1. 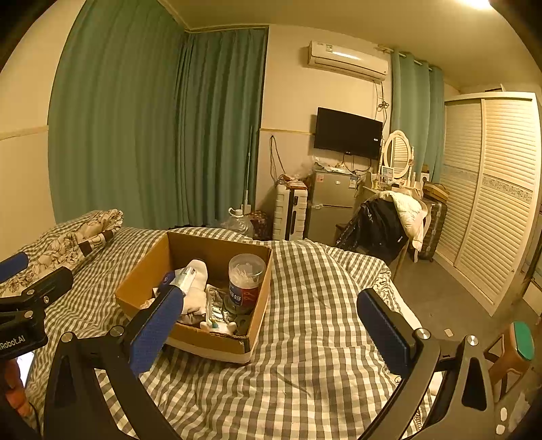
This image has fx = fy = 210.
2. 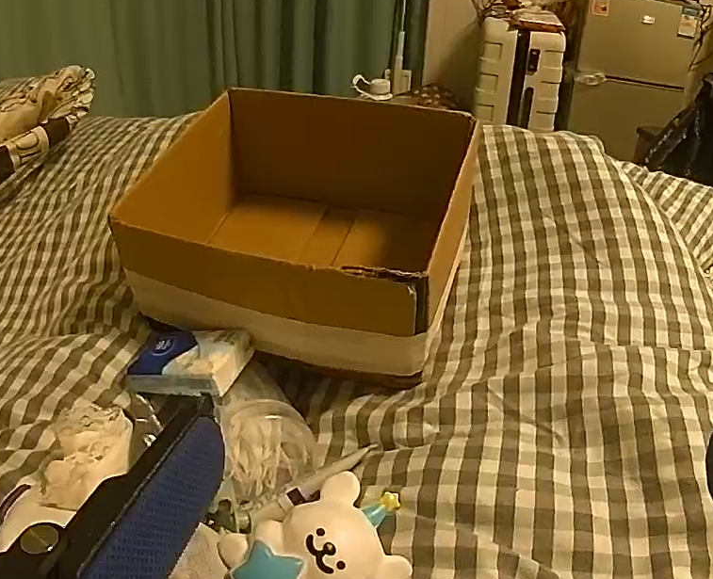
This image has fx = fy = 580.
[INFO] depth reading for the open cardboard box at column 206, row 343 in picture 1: 23.0 centimetres
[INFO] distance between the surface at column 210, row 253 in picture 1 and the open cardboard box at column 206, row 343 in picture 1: 18.9 centimetres
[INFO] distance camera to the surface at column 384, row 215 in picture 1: 104.4 centimetres
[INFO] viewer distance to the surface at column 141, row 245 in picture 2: 35.2 centimetres
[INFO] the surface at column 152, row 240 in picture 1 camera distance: 46.5 centimetres
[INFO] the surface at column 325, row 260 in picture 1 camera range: 40.4 centimetres
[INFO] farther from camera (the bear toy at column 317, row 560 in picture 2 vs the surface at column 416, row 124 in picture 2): the surface at column 416, row 124 in picture 2
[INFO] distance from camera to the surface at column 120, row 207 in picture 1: 119.3 centimetres
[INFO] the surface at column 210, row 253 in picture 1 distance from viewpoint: 38.8 centimetres
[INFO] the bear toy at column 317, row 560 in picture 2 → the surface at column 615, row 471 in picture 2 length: 15.8 centimetres
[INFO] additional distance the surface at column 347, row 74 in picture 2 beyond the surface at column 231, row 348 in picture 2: 189.4 centimetres
